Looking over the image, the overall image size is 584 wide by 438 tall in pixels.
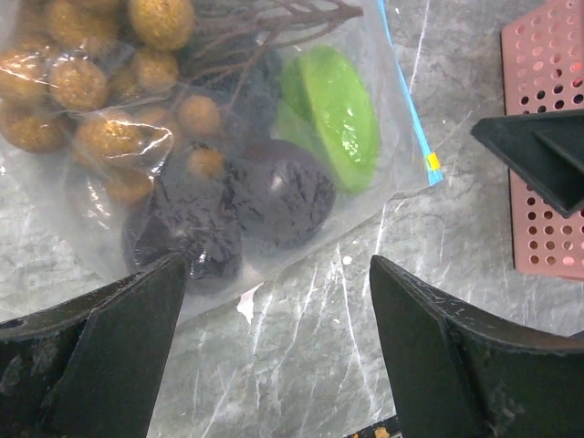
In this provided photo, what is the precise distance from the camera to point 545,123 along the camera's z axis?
0.210 m

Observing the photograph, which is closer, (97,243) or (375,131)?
(97,243)

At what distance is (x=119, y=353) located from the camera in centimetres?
9.6

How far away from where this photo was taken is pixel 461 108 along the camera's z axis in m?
0.350

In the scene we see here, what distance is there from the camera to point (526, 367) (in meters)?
0.056

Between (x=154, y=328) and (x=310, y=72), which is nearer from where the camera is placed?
(x=154, y=328)

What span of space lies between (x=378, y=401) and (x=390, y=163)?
19.5cm

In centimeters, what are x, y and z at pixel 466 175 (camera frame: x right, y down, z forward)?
(17.3, -4.5, 34.9)

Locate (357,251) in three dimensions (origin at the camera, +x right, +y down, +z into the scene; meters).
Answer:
(0.052, 0.024, 0.281)

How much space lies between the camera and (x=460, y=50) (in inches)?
13.89

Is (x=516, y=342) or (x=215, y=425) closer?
(x=516, y=342)

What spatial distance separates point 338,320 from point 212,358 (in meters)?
0.098

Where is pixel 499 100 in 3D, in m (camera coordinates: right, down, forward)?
(0.225, -0.130, 0.381)

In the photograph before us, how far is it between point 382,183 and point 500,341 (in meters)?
0.240

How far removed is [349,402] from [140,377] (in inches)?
8.19

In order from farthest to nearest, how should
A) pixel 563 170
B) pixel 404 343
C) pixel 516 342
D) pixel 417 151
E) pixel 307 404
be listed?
pixel 417 151, pixel 307 404, pixel 563 170, pixel 404 343, pixel 516 342

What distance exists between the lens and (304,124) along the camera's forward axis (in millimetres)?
222

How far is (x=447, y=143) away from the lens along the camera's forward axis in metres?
0.337

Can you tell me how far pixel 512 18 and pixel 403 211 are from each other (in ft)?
0.931

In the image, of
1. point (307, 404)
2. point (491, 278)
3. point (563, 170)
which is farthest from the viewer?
point (491, 278)

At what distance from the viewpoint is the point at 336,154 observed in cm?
22.6

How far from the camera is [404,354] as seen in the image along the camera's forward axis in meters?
0.108

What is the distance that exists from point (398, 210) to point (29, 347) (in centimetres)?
28.0
